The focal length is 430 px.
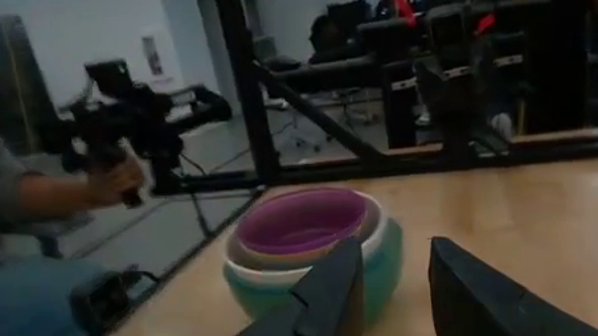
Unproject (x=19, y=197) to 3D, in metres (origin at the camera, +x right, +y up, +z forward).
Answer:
(-0.471, -0.052, 0.780)

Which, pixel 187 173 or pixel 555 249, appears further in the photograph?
pixel 187 173

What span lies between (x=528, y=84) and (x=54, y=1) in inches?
207.89

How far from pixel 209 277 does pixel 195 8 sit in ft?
17.63

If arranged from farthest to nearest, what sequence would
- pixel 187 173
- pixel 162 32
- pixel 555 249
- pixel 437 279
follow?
pixel 162 32 > pixel 187 173 > pixel 555 249 > pixel 437 279

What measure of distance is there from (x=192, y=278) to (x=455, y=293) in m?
0.50

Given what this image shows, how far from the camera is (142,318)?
1.524 ft

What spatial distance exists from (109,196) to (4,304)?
21.8 cm

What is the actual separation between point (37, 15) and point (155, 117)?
5.23 metres

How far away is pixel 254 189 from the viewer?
2.857ft

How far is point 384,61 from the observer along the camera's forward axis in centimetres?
107.4

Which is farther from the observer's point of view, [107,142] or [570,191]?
[107,142]

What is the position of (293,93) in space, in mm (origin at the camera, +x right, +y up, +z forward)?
(-9, 136, 795)

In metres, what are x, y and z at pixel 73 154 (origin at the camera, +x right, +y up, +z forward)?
(-0.364, 0.022, 0.744)

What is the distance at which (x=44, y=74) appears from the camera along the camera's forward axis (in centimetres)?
525.6

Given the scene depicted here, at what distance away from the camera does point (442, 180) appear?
685mm

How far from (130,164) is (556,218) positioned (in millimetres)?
670

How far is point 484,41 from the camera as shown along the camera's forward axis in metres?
0.54

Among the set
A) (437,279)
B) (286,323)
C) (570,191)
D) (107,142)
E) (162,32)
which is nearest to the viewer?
(286,323)

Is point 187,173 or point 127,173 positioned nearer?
point 127,173

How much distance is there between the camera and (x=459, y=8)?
0.55m

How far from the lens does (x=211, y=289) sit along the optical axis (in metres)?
0.50

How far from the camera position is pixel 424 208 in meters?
0.59
